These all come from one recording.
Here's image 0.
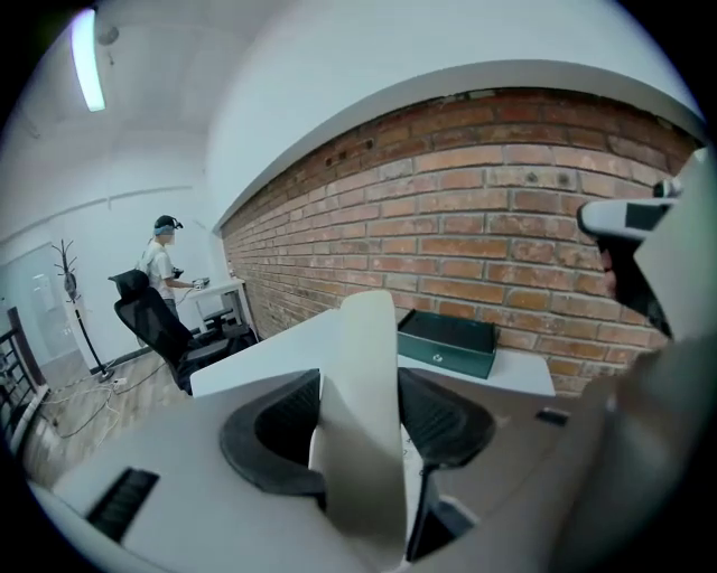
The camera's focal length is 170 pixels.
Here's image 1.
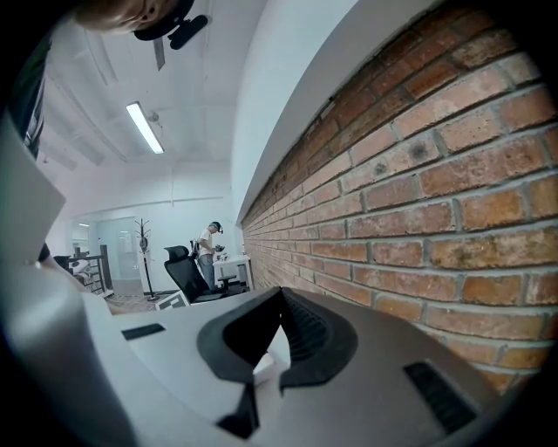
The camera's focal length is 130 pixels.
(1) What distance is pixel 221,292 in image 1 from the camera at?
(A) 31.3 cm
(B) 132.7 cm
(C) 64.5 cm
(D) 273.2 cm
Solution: B
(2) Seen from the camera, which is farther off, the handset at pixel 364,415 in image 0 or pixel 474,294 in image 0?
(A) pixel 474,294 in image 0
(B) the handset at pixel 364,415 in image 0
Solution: A
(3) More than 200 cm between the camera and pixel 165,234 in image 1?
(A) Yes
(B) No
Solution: A
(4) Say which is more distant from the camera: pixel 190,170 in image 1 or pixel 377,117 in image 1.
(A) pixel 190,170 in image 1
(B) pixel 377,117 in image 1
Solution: A
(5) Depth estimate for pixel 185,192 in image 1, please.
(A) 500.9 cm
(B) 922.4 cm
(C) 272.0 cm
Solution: C
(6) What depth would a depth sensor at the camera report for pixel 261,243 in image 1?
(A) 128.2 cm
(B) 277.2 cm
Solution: A
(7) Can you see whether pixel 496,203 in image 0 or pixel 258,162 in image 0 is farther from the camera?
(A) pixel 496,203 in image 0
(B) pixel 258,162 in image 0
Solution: B
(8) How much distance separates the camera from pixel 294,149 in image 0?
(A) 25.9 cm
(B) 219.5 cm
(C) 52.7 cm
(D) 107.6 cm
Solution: C
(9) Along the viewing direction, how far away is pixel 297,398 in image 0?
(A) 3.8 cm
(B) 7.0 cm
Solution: B
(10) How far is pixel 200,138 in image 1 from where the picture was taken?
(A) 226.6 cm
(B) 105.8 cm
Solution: A
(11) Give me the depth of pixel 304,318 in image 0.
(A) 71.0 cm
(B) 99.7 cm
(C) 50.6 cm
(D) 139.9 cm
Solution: B
